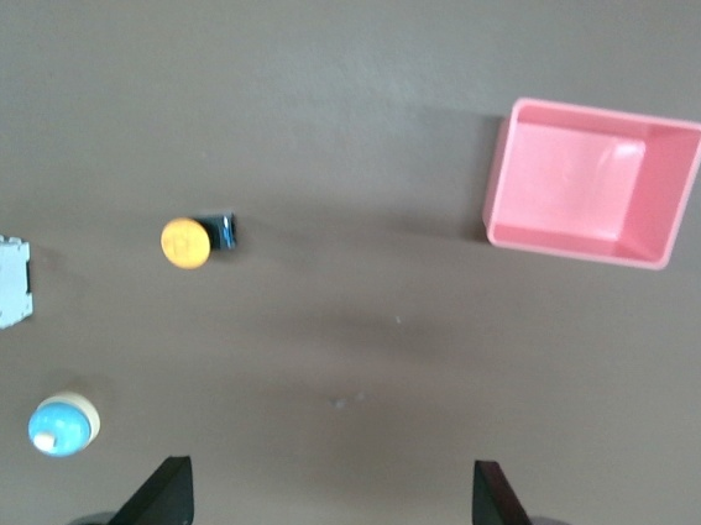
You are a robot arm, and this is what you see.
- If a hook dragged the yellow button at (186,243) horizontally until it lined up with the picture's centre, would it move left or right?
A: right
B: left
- A
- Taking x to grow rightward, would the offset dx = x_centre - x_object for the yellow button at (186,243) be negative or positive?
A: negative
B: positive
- B
